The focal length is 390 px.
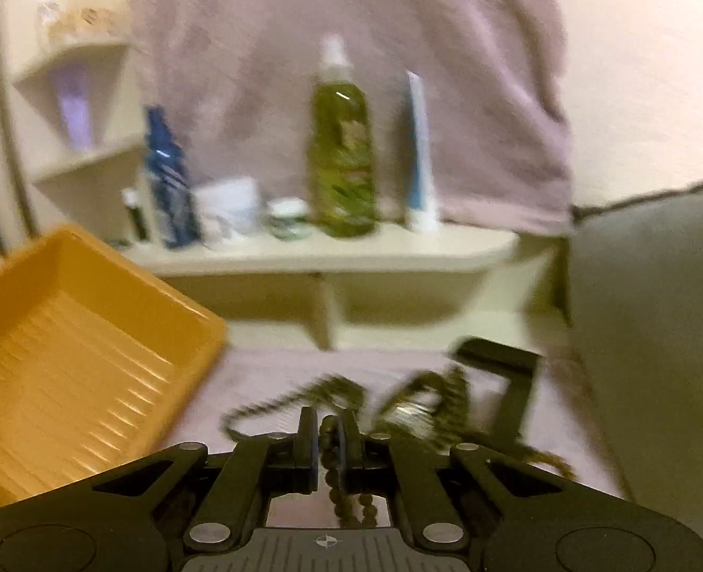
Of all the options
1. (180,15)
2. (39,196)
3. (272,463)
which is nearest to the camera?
(272,463)

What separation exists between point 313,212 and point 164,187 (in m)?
0.15

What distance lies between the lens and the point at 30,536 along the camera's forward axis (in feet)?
0.12

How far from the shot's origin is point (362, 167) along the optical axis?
0.32m

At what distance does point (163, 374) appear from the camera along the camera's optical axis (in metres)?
0.34

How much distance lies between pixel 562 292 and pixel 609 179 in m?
0.14

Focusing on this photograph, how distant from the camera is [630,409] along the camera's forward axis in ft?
0.66

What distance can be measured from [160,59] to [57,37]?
12.7cm

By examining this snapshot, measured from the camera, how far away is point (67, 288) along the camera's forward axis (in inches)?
12.87

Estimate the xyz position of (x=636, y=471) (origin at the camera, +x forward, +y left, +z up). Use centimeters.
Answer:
(18.0, -18.2, -11.0)

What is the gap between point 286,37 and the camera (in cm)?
31.3

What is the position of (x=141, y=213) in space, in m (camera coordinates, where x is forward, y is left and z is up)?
(0.399, 0.234, 0.085)

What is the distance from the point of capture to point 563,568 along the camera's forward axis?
0.132ft

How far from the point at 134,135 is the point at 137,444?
35.1cm

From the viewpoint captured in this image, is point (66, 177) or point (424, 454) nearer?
point (424, 454)

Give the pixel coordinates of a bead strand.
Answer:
(345, 491)

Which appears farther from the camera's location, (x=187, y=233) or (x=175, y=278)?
(x=175, y=278)

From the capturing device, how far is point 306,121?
1.145 feet
